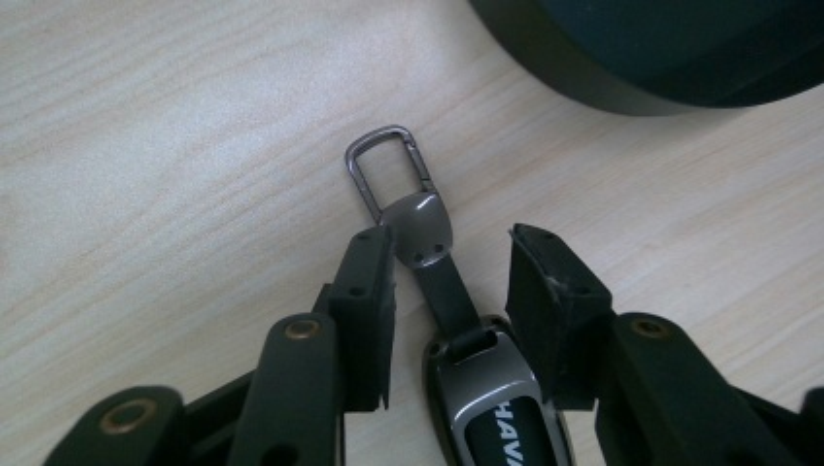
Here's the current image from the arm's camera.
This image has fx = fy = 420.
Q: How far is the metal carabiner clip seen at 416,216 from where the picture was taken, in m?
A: Approx. 0.122 m.
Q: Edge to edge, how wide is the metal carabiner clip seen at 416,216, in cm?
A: Approx. 2.1 cm.
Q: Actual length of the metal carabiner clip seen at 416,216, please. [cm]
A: Approx. 4.3 cm.
